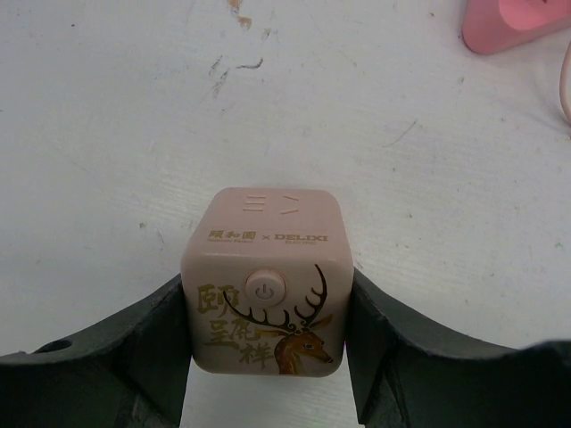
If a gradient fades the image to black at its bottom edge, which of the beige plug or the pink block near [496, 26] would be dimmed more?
The beige plug
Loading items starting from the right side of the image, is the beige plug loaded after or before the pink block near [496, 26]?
After
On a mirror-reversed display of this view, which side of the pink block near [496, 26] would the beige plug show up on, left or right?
Right
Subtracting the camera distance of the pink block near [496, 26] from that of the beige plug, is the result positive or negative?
Negative
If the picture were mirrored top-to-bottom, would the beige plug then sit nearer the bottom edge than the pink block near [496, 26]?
No
